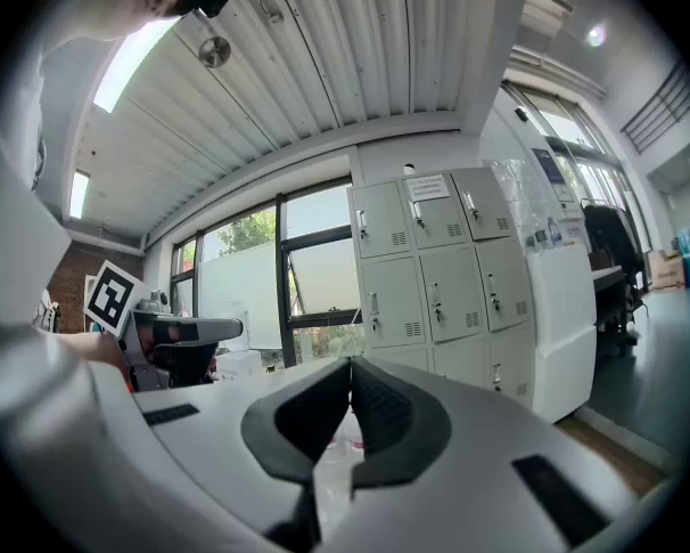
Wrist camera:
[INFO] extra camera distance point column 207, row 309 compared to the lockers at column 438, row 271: 1.38 meters
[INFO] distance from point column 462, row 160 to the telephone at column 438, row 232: not visible
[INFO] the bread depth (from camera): no bread in view
